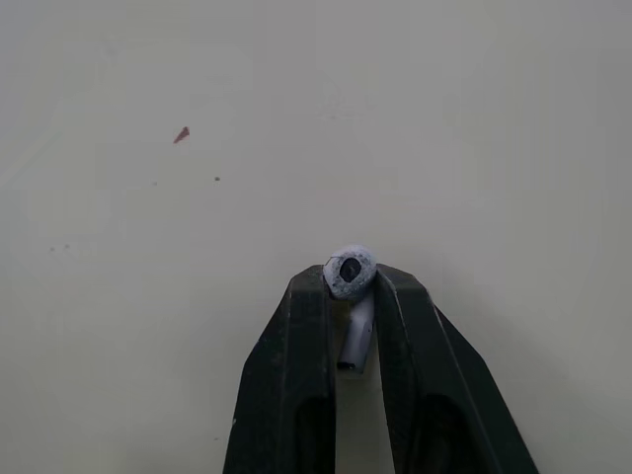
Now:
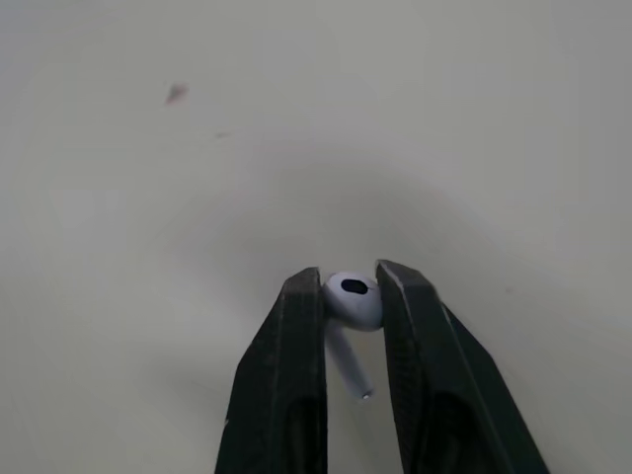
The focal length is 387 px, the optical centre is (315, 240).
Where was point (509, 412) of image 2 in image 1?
on the gripper
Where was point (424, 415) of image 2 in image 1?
on the gripper
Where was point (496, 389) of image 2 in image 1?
on the gripper
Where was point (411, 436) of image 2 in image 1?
on the gripper
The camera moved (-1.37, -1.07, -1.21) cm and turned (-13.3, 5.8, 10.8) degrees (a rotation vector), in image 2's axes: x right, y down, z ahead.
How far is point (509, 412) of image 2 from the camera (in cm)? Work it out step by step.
Match in image 1: it moves with the camera, so can't triangulate
Depth: about 6.0 cm
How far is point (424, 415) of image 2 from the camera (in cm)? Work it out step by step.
Match in image 1: it moves with the camera, so can't triangulate
Depth: about 6.2 cm
